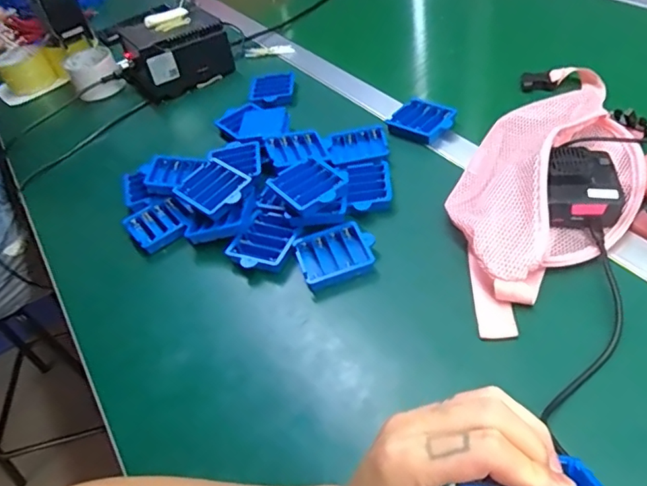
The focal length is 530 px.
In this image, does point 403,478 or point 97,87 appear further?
point 97,87

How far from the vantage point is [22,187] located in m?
0.70

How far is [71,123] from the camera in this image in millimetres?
789

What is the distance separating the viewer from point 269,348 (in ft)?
1.54

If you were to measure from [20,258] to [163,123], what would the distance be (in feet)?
1.25

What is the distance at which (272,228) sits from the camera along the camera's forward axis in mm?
566

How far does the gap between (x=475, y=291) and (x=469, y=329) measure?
40 millimetres

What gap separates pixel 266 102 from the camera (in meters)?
0.75

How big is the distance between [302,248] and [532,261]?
0.721ft

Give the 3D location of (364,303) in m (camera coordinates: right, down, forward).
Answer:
(0.039, 0.057, 0.498)

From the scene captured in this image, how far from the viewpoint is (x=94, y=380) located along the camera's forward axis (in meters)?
0.48

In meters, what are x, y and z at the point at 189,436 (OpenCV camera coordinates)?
(-0.107, 0.155, 0.422)

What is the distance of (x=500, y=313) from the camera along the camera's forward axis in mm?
450

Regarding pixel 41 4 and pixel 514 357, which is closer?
pixel 514 357

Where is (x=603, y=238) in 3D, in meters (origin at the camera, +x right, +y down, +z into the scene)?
(0.253, -0.004, 0.471)

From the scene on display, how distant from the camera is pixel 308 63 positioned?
896 millimetres

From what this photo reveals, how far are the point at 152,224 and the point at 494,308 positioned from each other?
388 mm

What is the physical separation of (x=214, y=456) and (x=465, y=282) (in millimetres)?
262

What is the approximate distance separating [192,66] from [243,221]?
37.1 cm

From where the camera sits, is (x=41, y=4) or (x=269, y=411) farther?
(x=41, y=4)

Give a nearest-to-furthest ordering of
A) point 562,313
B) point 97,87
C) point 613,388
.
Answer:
1. point 613,388
2. point 562,313
3. point 97,87

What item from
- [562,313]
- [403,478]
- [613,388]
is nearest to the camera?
[403,478]

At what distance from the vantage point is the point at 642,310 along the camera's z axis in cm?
43.2
